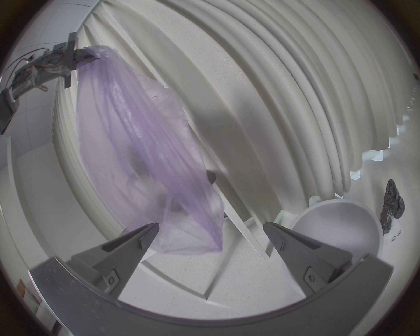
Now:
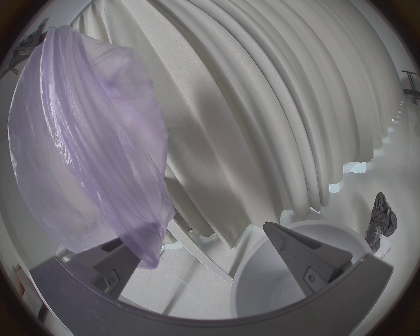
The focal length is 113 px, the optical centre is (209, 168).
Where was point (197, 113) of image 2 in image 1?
[236, 112]
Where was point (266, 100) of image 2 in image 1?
[295, 100]
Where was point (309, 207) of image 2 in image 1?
[333, 192]
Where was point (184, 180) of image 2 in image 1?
[227, 171]
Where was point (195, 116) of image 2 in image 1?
[233, 115]
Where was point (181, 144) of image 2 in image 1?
[223, 141]
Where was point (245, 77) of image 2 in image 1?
[276, 79]
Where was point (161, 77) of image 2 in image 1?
[197, 80]
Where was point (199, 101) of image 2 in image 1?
[237, 102]
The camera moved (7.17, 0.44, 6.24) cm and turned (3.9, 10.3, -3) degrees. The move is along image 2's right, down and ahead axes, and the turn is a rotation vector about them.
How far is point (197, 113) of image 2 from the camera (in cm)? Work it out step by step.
In image 1: (236, 112)
Lens distortion: too large to triangulate
Depth: about 34.5 cm
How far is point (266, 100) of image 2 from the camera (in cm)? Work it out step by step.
In image 1: (295, 100)
Lens distortion: too large to triangulate
Depth: about 25.8 cm
